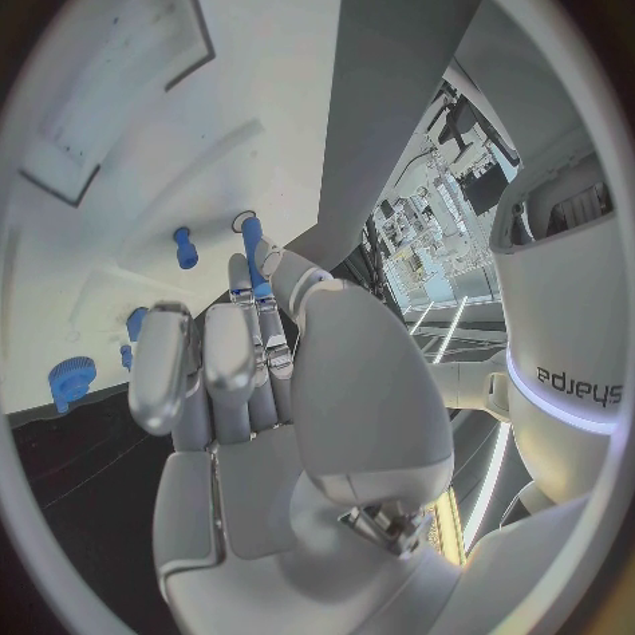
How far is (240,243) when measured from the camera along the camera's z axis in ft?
0.52

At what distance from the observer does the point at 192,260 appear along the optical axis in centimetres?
9.6

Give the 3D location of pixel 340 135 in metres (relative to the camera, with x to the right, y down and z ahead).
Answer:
(0.021, -0.125, 0.126)

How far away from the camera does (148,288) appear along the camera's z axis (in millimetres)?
108

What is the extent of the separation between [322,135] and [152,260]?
5.83 inches

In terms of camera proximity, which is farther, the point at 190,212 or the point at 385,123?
the point at 385,123

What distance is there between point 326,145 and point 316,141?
14 mm

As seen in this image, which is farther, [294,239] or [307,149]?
[294,239]

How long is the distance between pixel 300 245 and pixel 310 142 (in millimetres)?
172

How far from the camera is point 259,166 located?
0.10 metres

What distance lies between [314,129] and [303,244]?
18.4 cm

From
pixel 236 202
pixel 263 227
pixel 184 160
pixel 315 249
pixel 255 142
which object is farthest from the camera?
pixel 315 249

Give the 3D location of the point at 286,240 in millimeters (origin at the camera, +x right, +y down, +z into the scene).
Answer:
(-41, -82, 229)

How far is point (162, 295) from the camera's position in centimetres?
13.0

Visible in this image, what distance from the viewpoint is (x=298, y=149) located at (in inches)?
4.43

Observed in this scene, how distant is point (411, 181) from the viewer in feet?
6.56

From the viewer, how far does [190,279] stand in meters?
0.15
